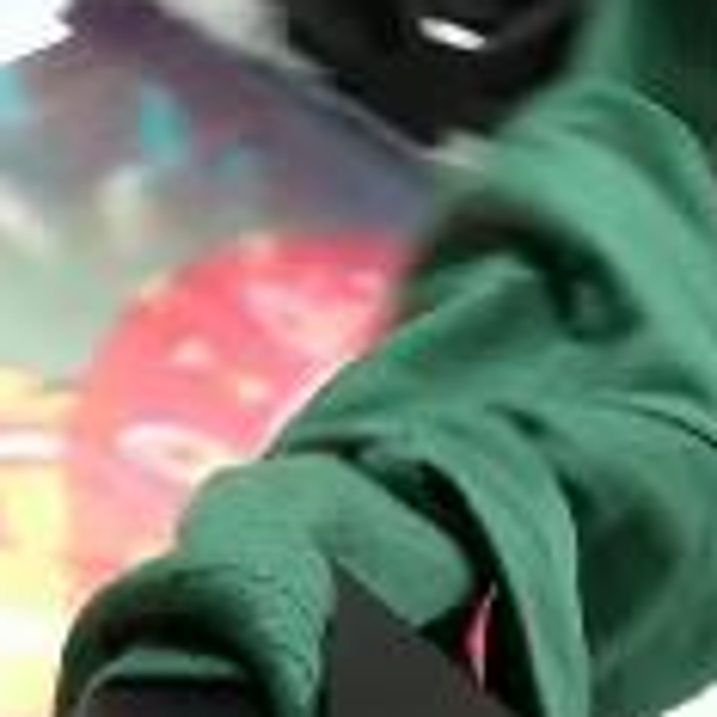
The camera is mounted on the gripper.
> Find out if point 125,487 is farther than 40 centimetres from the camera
yes
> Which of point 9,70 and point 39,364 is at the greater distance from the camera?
point 9,70
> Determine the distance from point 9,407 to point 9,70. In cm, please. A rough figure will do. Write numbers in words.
thirty-seven centimetres
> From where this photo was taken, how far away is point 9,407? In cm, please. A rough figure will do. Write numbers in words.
eighty-nine centimetres
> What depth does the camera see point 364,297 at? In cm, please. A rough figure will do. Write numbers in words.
one hundred twelve centimetres
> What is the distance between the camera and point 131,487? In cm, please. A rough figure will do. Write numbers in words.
eighty-nine centimetres
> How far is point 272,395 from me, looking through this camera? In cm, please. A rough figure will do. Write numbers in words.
one hundred centimetres
